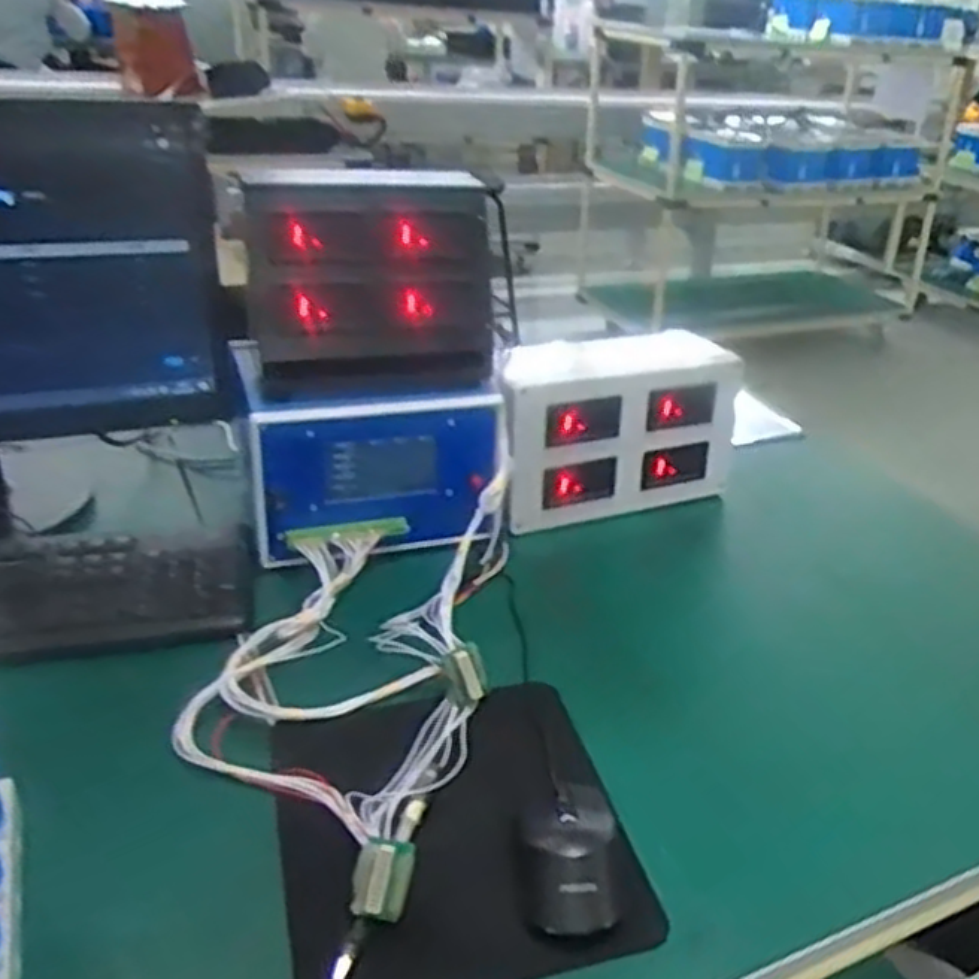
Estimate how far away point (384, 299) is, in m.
0.811
